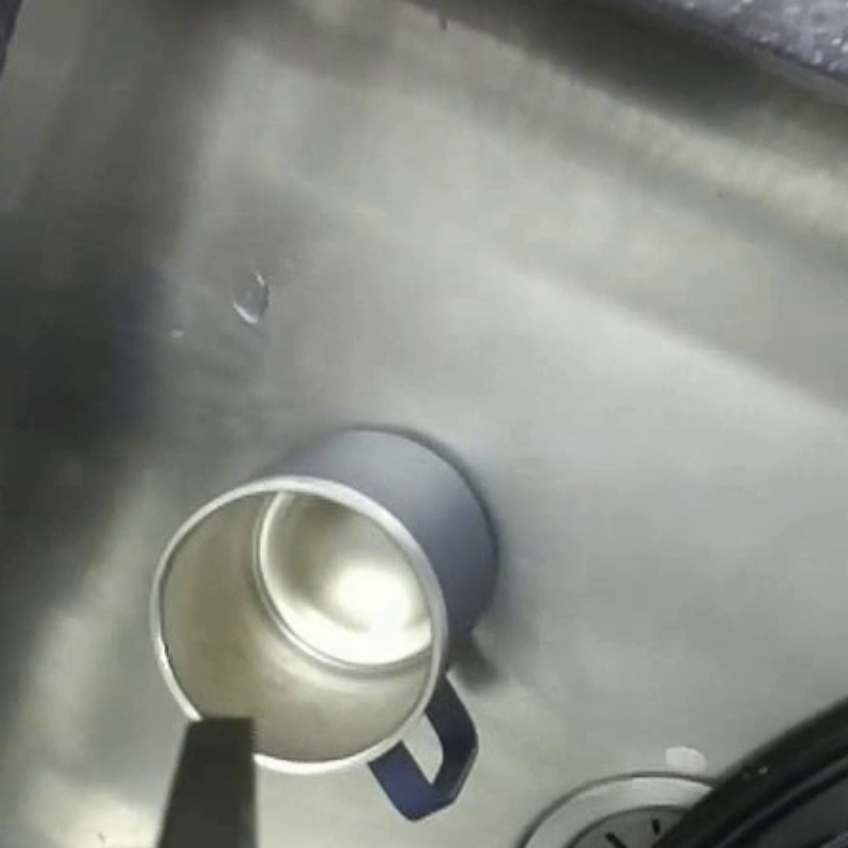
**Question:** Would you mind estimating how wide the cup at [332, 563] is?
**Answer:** 10.3 cm.

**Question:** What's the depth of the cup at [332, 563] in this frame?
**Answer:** 49.7 cm.

